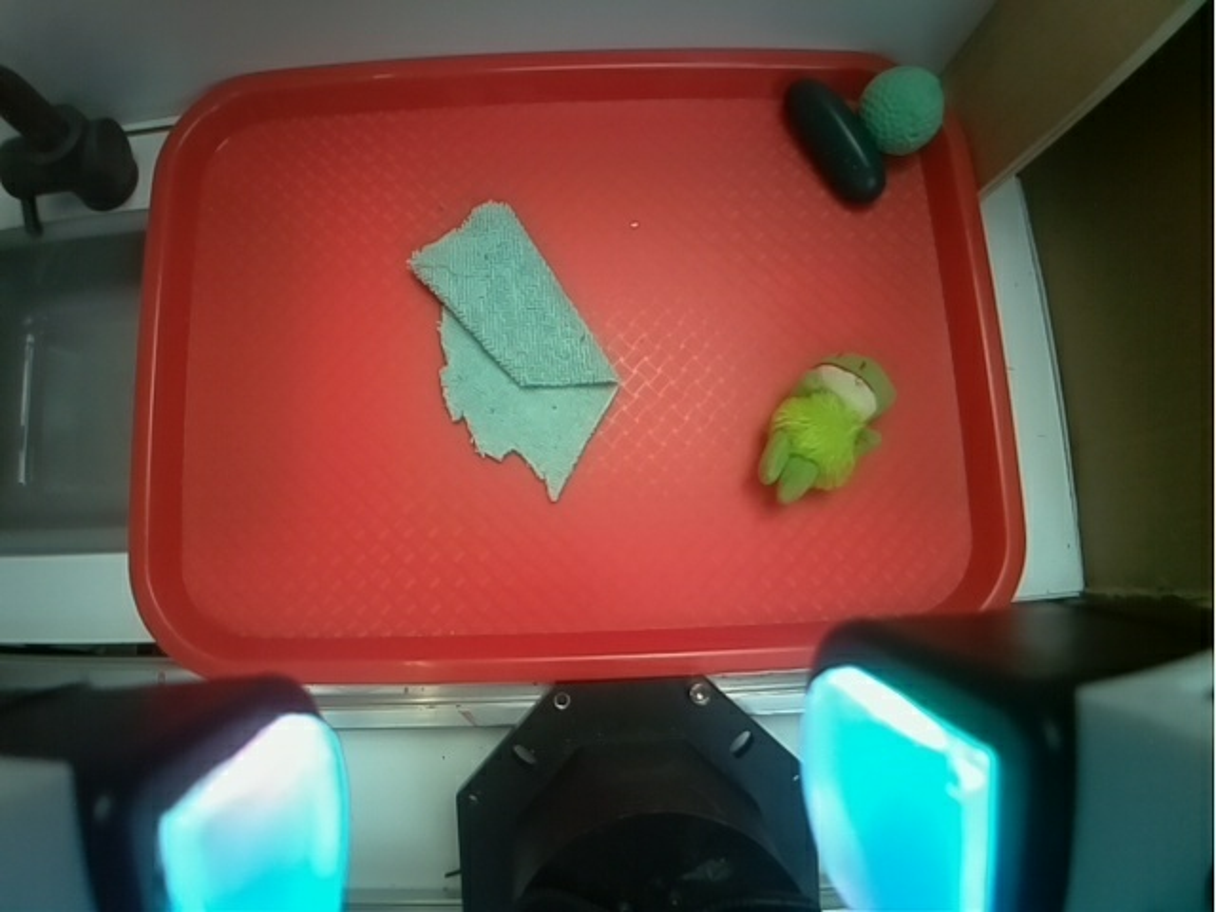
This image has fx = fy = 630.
Question: how wide is the red tray, more than 600 mm?
Answer: no

Question: Work out how far the green animal is from the camera's viewpoint.
Answer: 280 mm

